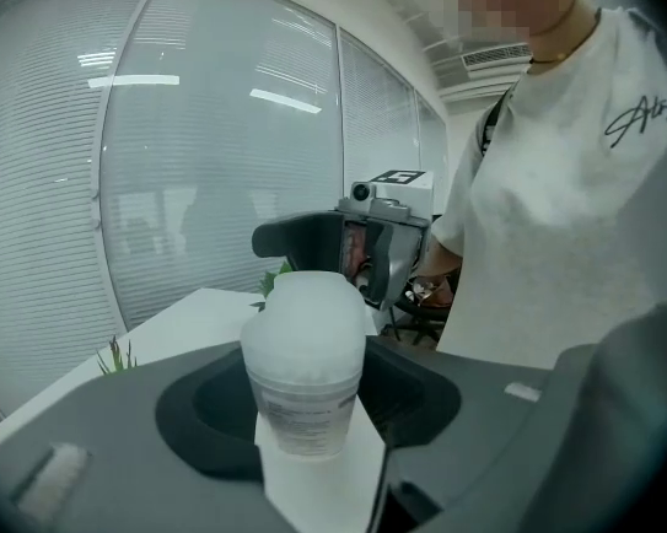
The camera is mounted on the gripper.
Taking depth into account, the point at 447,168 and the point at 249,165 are 274.6 cm apart.
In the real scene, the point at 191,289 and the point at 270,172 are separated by 56.4 cm, point to point.
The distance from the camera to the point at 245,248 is 68.9 cm.
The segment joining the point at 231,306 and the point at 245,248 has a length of 26.0 cm.
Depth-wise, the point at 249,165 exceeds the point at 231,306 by 8.5 cm.
